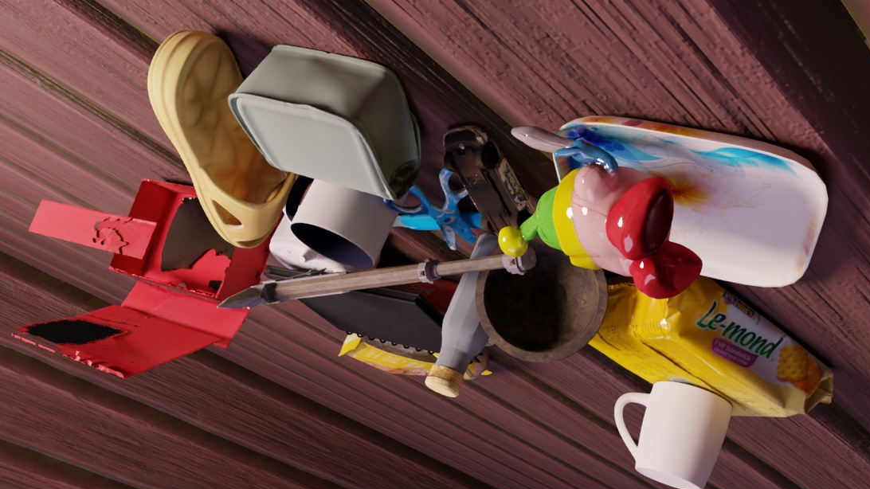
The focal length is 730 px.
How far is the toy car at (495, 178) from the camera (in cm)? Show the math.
Edge pixels: (449, 128), (517, 225)
Physical size ≈ 9.6 cm
Size in pixels = √((517 − 449)² + (225 − 128)²) = 118 px
Depth = focal length × physical size ÷ size in pixels = 730 × 9.6 ÷ 118 = 59.4 cm
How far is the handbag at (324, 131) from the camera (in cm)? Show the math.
Edge pixels: (228, 95), (420, 148)
Physical size ≈ 15.5 cm
Size in pixels = √((420 − 228)² + (148 − 95)²) = 199 px
Depth = focal length × physical size ÷ size in pixels = 730 × 15.5 ÷ 199 = 56.9 cm
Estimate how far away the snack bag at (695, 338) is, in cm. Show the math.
Edge pixels: (607, 303), (832, 391)
Physical size ≈ 23.9 cm
Size in pixels = √((832 − 607)² + (391 − 303)²) = 242 px
Depth = focal length × physical size ÷ size in pixels = 730 × 23.9 ÷ 242 = 72.1 cm
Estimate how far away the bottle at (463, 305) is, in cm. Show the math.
Edge pixels: (494, 234), (446, 396)
Physical size ≈ 16.8 cm
Size in pixels = √((494 − 446)² + (396 − 234)²) = 169 px
Depth = focal length × physical size ÷ size in pixels = 730 × 16.8 ÷ 169 = 72.6 cm
